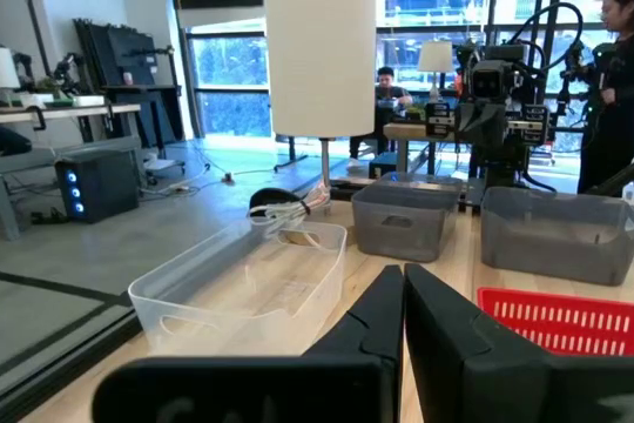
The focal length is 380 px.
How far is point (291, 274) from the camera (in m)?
0.508
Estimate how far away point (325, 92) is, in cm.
52.5
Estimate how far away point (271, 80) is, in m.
0.532
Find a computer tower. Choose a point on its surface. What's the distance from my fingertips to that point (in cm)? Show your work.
Where the fingertips would meet: pixel (401, 282), depth ≈ 11.0 cm
Computer tower: pixel (88, 187), depth ≈ 297.3 cm
Ahead = object depth − fingertip depth = 297.3 − 11.0 = 286.3 cm
Right of the fingertips ≈ -220.5 cm
Down from the fingertips ≈ -24.0 cm
Distance = √(ahead² + right² + down²) = √(286.3² + (-220.5)² + (-24.0)²) = 362.2 cm
